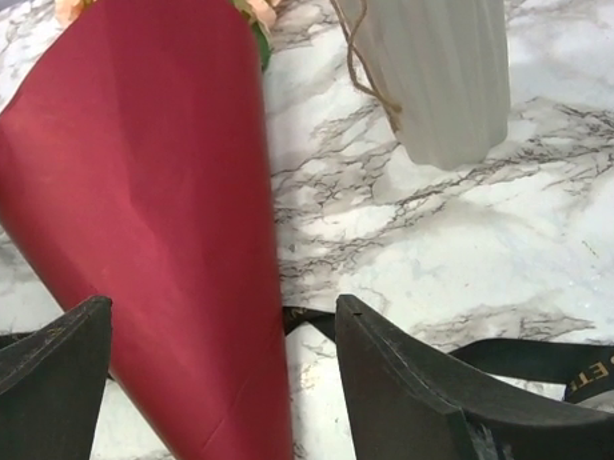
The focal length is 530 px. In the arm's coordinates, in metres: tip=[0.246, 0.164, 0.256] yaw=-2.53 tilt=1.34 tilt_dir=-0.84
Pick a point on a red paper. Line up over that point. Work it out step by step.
Red paper: at (124, 167)
Going straight down, the gripper lands at: (406, 407)
Error right in the image ≈ -0.146 m
Error up in the image ≈ 0.159 m
Image right, in the arm's axes = (cos(yaw), sin(yaw)) = (cos(-2.53), sin(-2.53)) = (-0.819, -0.574)
Image up, in the arm's axes = (-sin(yaw), cos(yaw)) = (0.574, -0.819)
Move = error right × image right + error up × image up = -0.146 × (-0.819, -0.574) + 0.159 × (0.574, -0.819) = (0.211, -0.046) m
Goal = tip + move = (0.246, 0.164) + (0.211, -0.046) = (0.457, 0.118) m
Distance to move = √(0.211² + (-0.046)²) = 0.216 m
Already lined up (within 0.02 m)? 0.216 ≥ 0.02, so no
